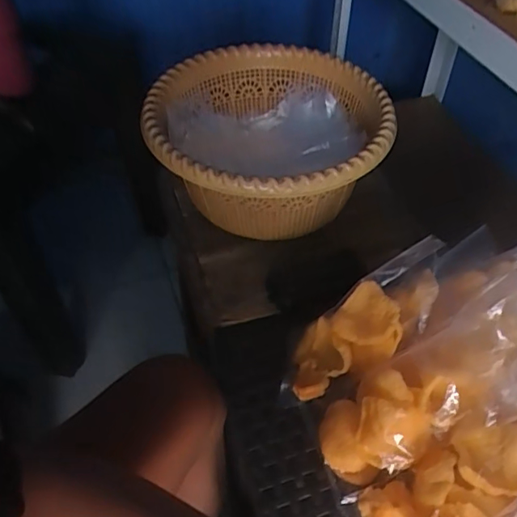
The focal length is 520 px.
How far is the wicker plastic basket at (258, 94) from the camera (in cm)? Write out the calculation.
Opposite edges: (141, 130), (398, 130)
Real span ≈ 30.3 cm
Apparent span = 398 - 141 = 257 px
Distance from the camera = focal length * real span / apparent span = 520 * 30.3 / 257 = 61.3 cm
